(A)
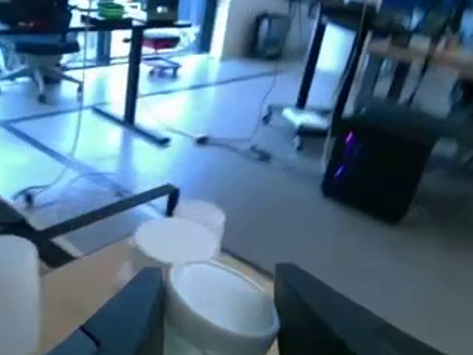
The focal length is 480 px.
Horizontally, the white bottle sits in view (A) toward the left.
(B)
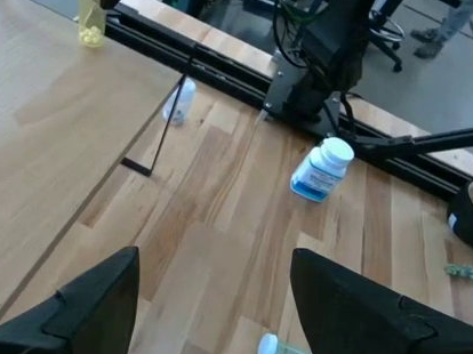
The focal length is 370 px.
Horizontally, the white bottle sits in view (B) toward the right.
